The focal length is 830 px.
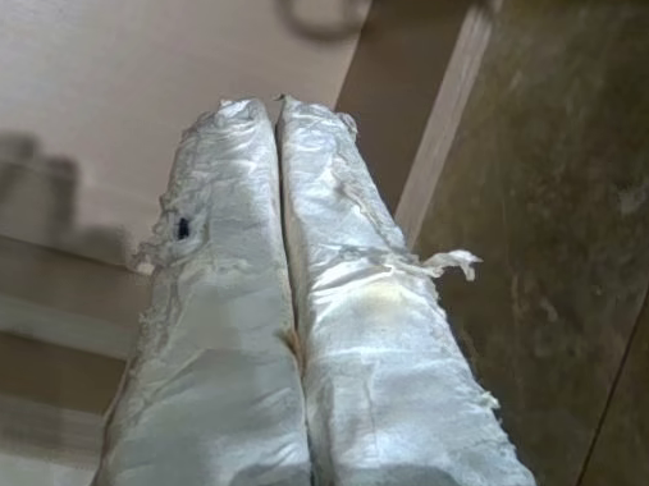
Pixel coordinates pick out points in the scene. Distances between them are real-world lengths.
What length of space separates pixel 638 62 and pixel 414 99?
0.424 feet

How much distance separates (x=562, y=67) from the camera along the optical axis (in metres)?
0.531

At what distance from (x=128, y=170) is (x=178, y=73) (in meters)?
0.067

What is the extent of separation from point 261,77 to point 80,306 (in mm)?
186

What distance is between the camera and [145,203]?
49.9 centimetres

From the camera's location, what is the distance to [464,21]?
1.410 ft

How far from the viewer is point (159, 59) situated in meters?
0.480

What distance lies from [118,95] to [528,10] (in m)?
0.286

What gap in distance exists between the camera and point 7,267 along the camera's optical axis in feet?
1.397

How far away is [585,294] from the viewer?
1.556 feet

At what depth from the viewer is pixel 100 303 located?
434 millimetres

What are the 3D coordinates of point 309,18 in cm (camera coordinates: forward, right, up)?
(51.0, -1.1, 14.1)

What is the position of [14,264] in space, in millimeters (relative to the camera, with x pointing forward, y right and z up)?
(435, -171, -12)

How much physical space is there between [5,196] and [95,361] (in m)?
0.137

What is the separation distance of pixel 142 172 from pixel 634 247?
27.6cm

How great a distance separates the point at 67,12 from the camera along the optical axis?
17.82 inches

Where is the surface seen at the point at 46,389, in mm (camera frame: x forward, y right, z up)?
(344, -120, -63)

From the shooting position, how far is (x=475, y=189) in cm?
58.4
